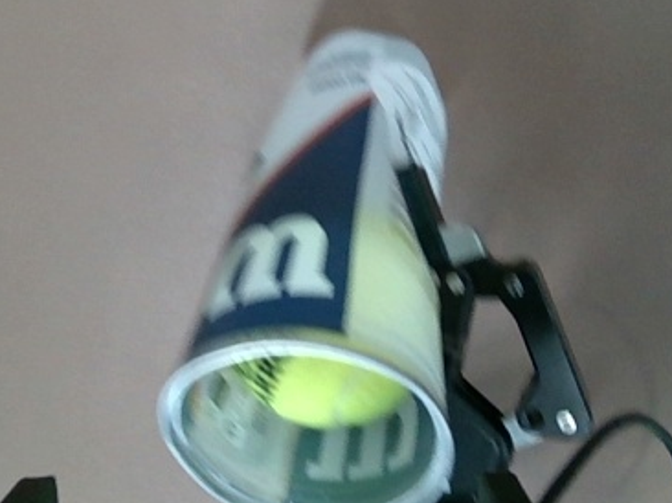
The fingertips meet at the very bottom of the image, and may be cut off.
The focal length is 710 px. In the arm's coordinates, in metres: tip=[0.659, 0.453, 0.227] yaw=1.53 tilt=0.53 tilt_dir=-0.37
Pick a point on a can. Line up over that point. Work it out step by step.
Can: at (294, 261)
Going straight down, the gripper lands at: (305, 348)
Offset right in the image ≈ -0.004 m
Offset up in the image ≈ 0.024 m
Image right, in the arm's axes = (cos(yaw), sin(yaw)) = (cos(1.53), sin(1.53)) = (0.041, 0.999)
Image up, in the arm's axes = (-sin(yaw), cos(yaw)) = (-0.999, 0.041)
Move = offset right × image right + offset up × image up = -0.004 × (0.041, 0.999) + 0.024 × (-0.999, 0.041) = (-0.024, -0.003) m
Goal = tip + move = (0.659, 0.453) + (-0.024, -0.003) = (0.635, 0.450) m
Distance to move = √((-0.024)² + (-0.003)²) = 0.024 m
Lined up before moving (within 0.02 m)? 0.024 ≥ 0.02, so no
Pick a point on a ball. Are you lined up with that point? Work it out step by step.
Ball: at (309, 388)
Going straight down, the gripper lands at: (305, 348)
Offset right in the image ≈ 0.002 m
Offset up in the image ≈ -0.016 m
Image right, in the arm's axes = (cos(yaw), sin(yaw)) = (cos(1.53), sin(1.53)) = (0.041, 0.999)
Image up, in the arm's axes = (-sin(yaw), cos(yaw)) = (-0.999, 0.041)
Move = offset right × image right + offset up × image up = 0.002 × (0.041, 0.999) + (-0.016) × (-0.999, 0.041) = (0.016, 0.001) m
Goal = tip + move = (0.659, 0.453) + (0.016, 0.001) = (0.675, 0.454) m
Distance to move = √(0.016² + 0.001²) = 0.016 m
Lined up (within 0.02 m)? 0.016 < 0.02, so yes
